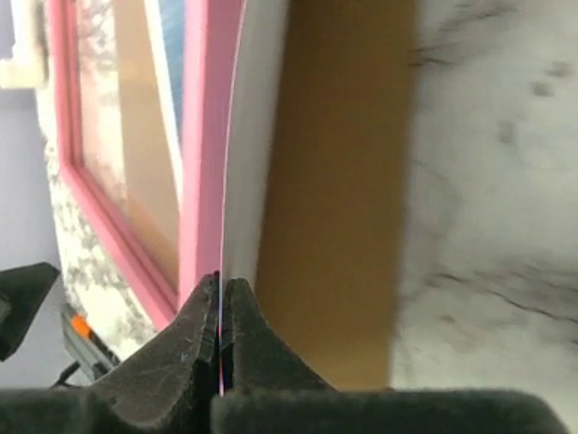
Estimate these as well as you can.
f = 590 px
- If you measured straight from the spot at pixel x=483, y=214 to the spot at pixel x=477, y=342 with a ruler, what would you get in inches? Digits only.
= 1.7
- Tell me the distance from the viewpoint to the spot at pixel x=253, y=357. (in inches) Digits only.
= 3.6
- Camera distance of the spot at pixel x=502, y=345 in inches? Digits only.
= 7.6
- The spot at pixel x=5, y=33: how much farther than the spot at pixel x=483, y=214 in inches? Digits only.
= 22.2
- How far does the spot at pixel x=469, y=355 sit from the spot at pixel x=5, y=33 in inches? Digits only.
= 30.0
